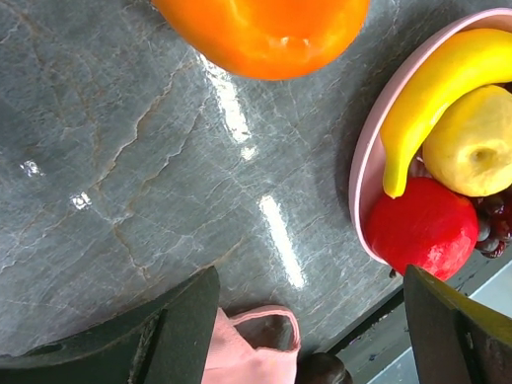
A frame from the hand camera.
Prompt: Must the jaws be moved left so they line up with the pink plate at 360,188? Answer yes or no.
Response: No

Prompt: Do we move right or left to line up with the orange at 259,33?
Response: That's left.

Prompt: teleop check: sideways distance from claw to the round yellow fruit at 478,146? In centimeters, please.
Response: For the round yellow fruit at 478,146: 10.5 centimeters right.

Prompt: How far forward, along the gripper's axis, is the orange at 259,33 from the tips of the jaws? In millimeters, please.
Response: About 52 millimeters along the axis.

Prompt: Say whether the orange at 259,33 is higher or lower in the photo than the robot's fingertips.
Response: The orange at 259,33 is higher in the photo.

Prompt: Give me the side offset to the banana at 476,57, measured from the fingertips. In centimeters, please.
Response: Best guess: 9.8 centimeters right.

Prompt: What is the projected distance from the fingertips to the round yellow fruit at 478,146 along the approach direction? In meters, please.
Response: Estimated 0.111 meters.

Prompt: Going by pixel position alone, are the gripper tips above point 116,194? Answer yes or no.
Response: No.

